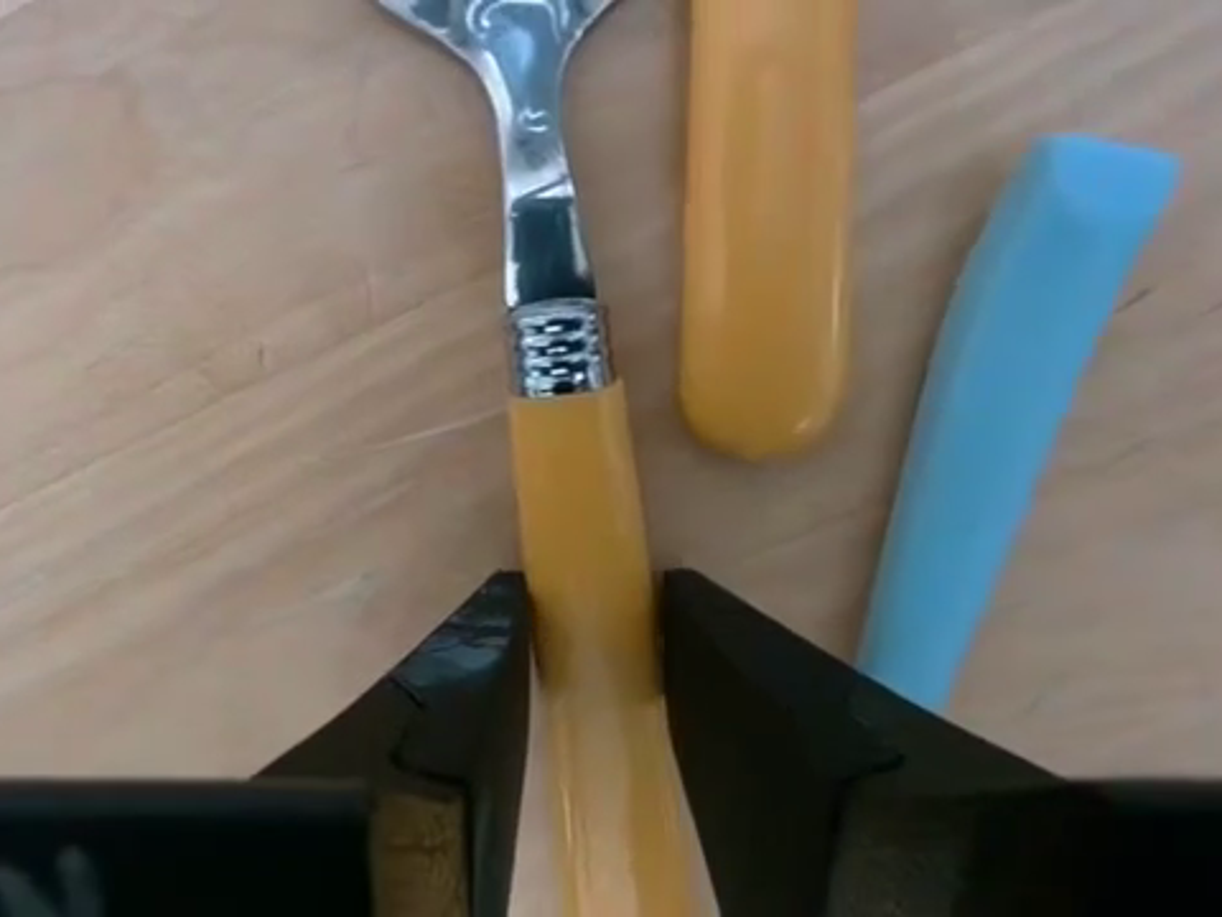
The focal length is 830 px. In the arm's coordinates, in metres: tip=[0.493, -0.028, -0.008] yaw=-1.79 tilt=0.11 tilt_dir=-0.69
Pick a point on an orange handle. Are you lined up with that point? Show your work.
Orange handle: at (770, 72)
Spot straight below the gripper: (584, 609)
Error right in the picture ≈ 0.014 m
Error up in the picture ≈ 0.062 m
Picture right, in the arm's axes = (cos(yaw), sin(yaw)) = (cos(-1.79), sin(-1.79)) = (-0.217, -0.976)
Picture up, in the arm's axes = (-sin(yaw), cos(yaw)) = (0.976, -0.217)
Move = error right × picture right + error up × picture up = 0.014 × (-0.217, -0.976) + 0.062 × (0.976, -0.217) = (0.057, -0.027) m
Goal = tip + move = (0.493, -0.028) + (0.057, -0.027) = (0.550, -0.055) m
Distance to move = √(0.057² + (-0.027)²) = 0.063 m
Lined up (within 0.02 m)? 0.063 ≥ 0.02, so no
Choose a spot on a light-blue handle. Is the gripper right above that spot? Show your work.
Light-blue handle: at (1088, 194)
Spot straight below the gripper: (584, 609)
Error right in the picture ≈ 0.046 m
Error up in the picture ≈ 0.051 m
Picture right, in the arm's axes = (cos(yaw), sin(yaw)) = (cos(-1.79), sin(-1.79)) = (-0.217, -0.976)
Picture up, in the arm's axes = (-sin(yaw), cos(yaw)) = (0.976, -0.217)
Move = error right × picture right + error up × picture up = 0.046 × (-0.217, -0.976) + 0.051 × (0.976, -0.217) = (0.040, -0.056) m
Goal = tip + move = (0.493, -0.028) + (0.040, -0.056) = (0.533, -0.084) m
Distance to move = √(0.040² + (-0.056)²) = 0.069 m
Lined up (within 0.02 m)? 0.069 ≥ 0.02, so no
